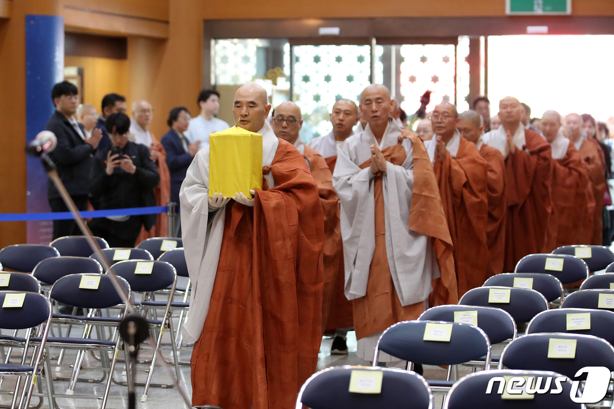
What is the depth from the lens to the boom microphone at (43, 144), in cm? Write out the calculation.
Edge pixels: (26, 144), (56, 144)
Physical span across the line of sight ≈ 7.7 cm
Span in pixels = 56 - 26 = 30 px
Focal length ≈ 1360 px
Distance = focal length * physical span / span in pixels = 1360 * 7.7 / 30 = 349.1 cm
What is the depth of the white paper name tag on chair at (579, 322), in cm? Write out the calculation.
Edge pixels: (566, 321), (590, 321)
Physical span across the line of sight ≈ 10.5 cm
Span in pixels = 590 - 566 = 24 px
Distance = focal length * physical span / span in pixels = 1360 * 10.5 / 24 = 595.0 cm
